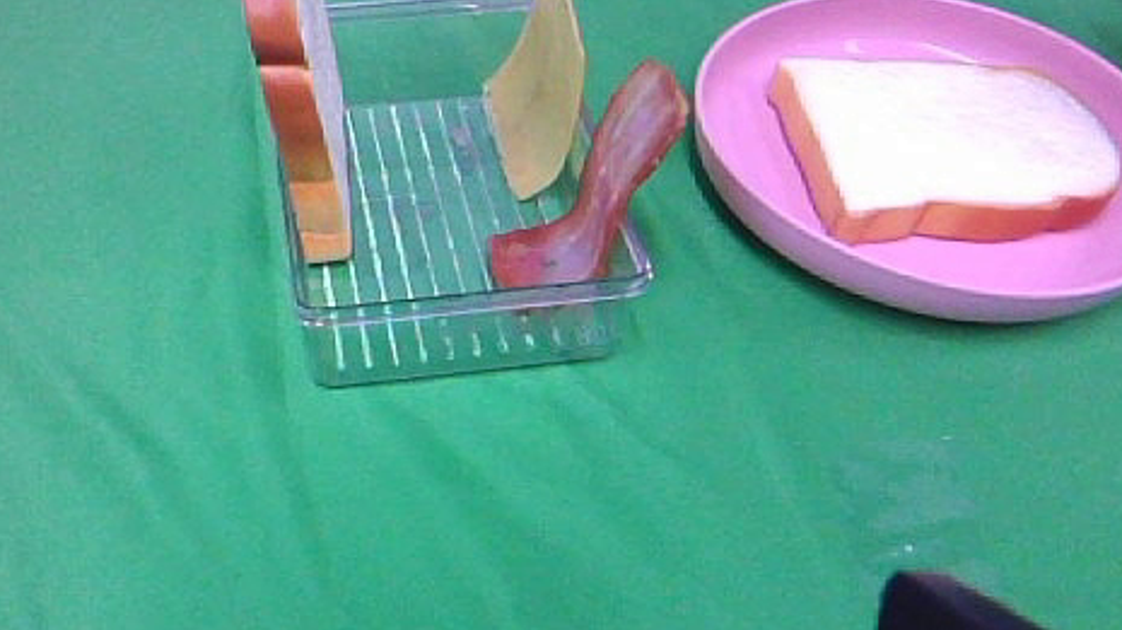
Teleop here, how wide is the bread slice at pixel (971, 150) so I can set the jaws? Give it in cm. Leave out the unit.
13.5
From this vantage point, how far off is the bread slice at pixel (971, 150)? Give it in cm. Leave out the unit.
51.4
